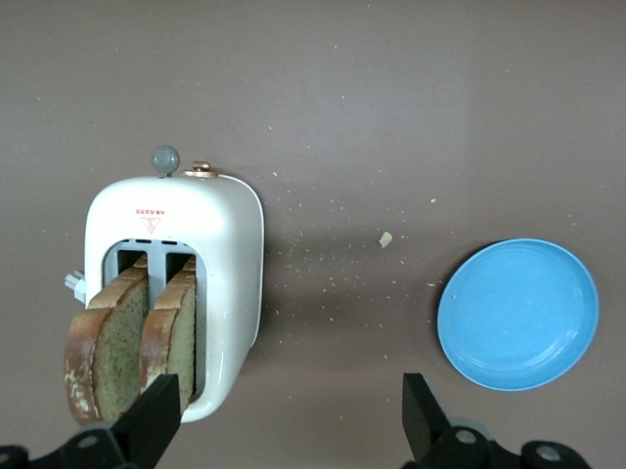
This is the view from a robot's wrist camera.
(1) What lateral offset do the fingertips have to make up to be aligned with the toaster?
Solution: In the left-right direction, the toaster is displaced from the claw by 11.1 cm to the left.
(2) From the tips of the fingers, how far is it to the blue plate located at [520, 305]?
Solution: The Euclidean distance from the gripper fingertips to the blue plate is 41.8 cm.
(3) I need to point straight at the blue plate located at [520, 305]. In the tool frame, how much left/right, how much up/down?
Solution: The alignment correction needed for the blue plate located at [520, 305] in the gripper frame is 27.1 cm to the right and 5.1 cm down.
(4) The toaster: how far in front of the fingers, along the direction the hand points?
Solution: The forward distance from the fingertips along the gripper's pointing direction to the toaster is 15.1 cm.
